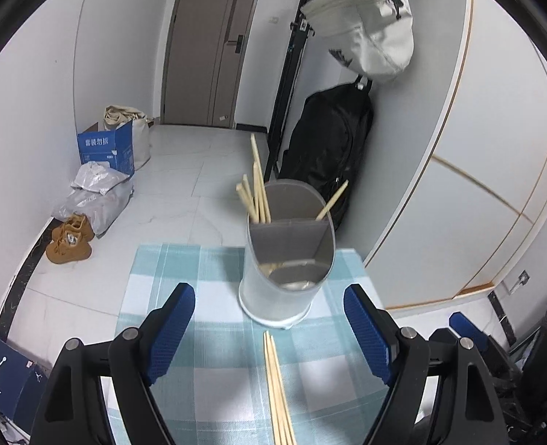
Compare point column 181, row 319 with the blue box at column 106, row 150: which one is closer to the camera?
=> point column 181, row 319
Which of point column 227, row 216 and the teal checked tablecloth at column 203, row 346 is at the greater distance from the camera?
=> point column 227, row 216
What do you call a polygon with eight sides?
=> An octagon
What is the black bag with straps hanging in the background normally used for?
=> Carrying belongings on your back
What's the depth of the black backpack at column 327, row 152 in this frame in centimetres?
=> 47.9
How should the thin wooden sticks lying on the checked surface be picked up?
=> Grip them gently near the middle so they stay balanced.
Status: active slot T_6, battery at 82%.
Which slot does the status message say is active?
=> The active slot is T_6.
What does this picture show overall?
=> Black gripper fingers reach toward a grey holder with wooden sticks on a pale blue checked surface, with bags and boxes around the room behind it.
